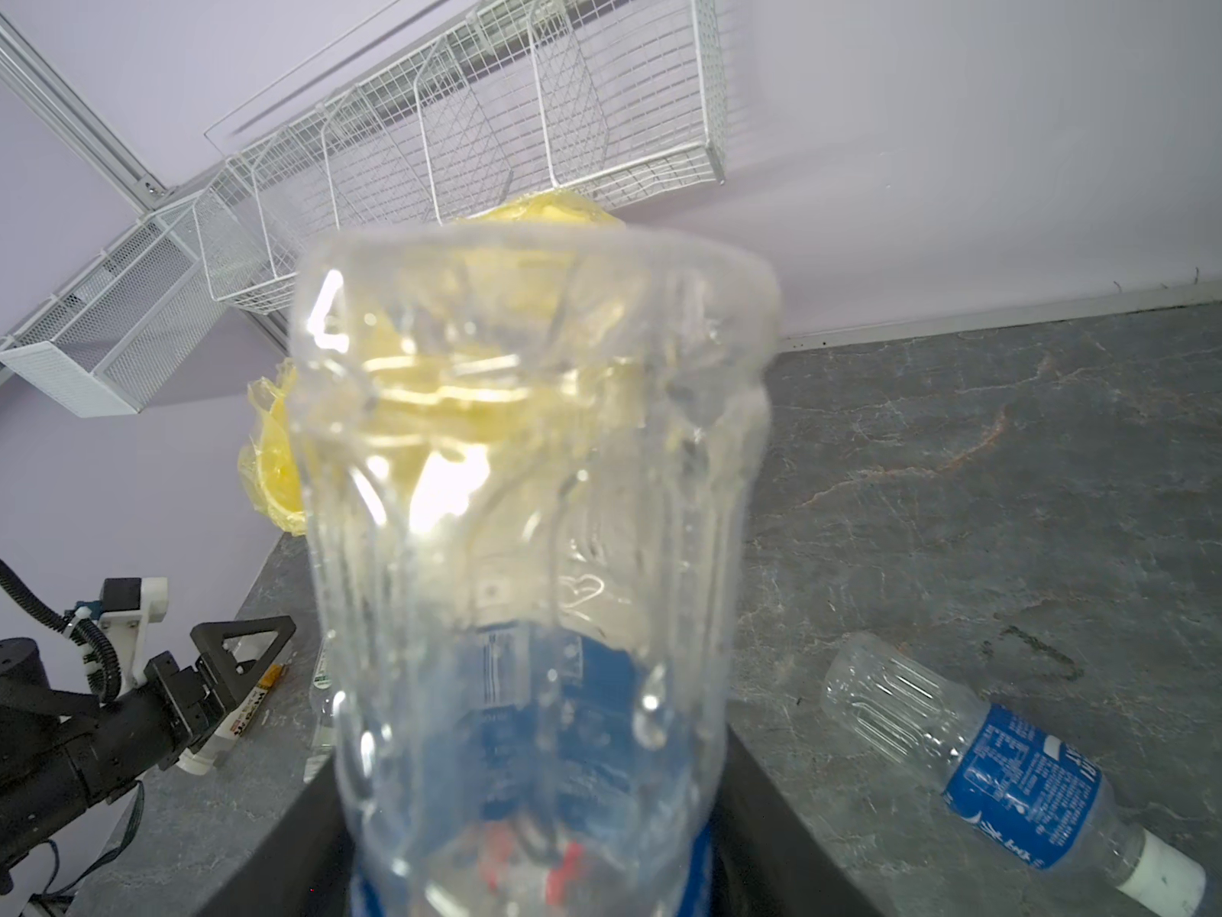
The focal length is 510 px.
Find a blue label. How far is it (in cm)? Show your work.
Position in the image: (1024, 785)
Edges: (995, 840), (1054, 736)
Apparent size = sqrt((1054 - 995)^2 + (840 - 736)^2) = 120 px
Real size: about 6.1 cm
Depth = focal length * real size / apparent size = 510 * 6.1 / 120 = 25.9 cm
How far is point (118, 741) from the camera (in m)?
0.364
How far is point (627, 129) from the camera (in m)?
0.493
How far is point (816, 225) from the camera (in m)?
0.514
